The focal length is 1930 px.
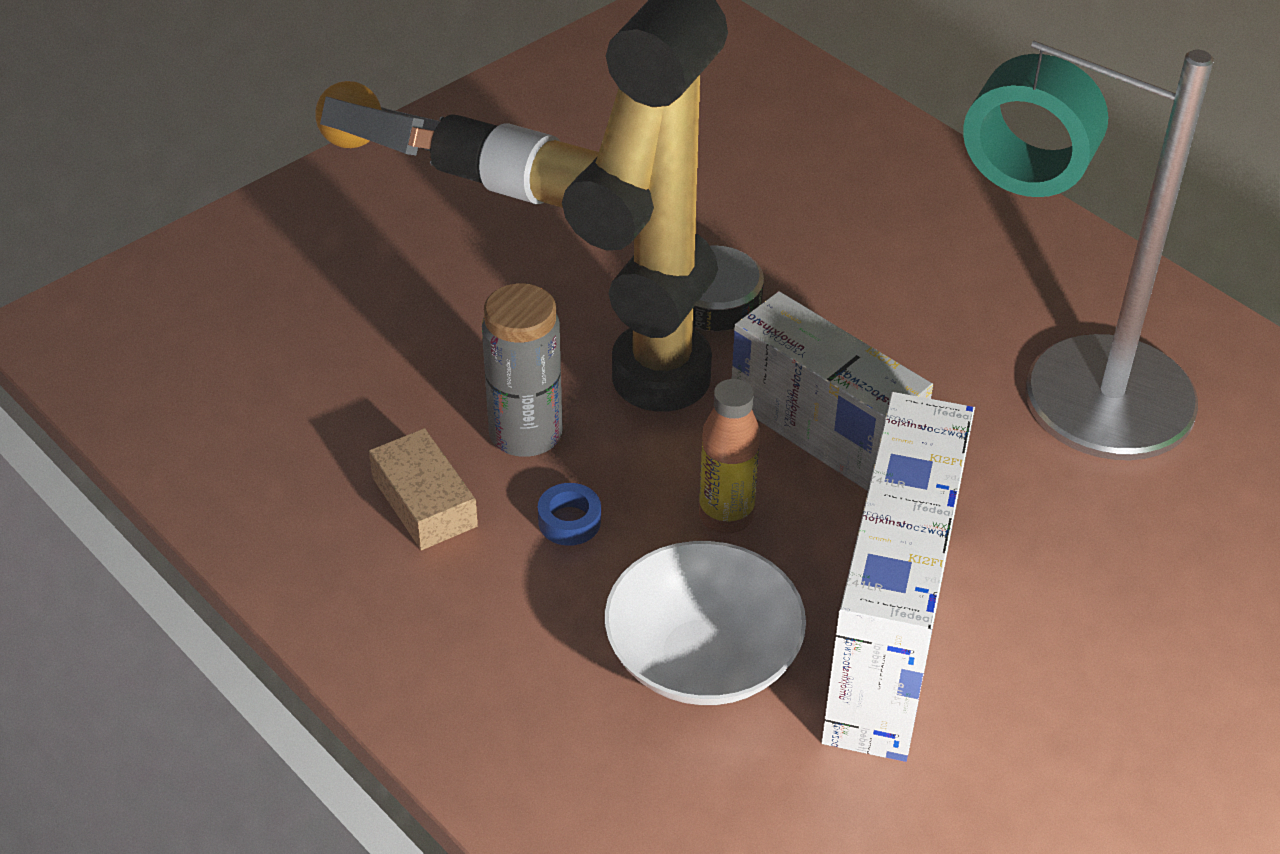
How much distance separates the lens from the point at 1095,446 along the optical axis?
1609mm

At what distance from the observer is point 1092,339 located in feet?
5.570

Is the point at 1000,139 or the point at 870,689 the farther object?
the point at 1000,139

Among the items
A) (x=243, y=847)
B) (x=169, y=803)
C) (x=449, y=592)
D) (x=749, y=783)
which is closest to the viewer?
(x=243, y=847)

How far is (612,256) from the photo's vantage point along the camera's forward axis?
1790mm

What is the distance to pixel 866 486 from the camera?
158.5 cm

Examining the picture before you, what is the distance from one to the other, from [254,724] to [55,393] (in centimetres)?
72.4

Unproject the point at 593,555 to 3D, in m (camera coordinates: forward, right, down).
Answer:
(1.537, -0.037, 0.102)

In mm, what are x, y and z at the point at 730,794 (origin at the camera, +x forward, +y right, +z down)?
(1383, 65, 263)

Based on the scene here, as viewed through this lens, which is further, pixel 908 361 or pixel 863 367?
pixel 908 361

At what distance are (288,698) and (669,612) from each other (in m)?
1.045

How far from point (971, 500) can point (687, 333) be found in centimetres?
27.3

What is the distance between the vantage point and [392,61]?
335.0cm

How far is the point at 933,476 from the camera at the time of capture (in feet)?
4.553

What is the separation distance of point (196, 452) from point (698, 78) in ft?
1.736

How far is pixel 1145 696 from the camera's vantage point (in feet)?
4.746

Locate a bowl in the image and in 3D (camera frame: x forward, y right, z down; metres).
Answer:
(705, 622), at (1.486, 0.050, 0.151)

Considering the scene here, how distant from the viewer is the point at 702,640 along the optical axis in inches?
58.04

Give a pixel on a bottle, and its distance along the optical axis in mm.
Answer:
(729, 459), 1492 mm
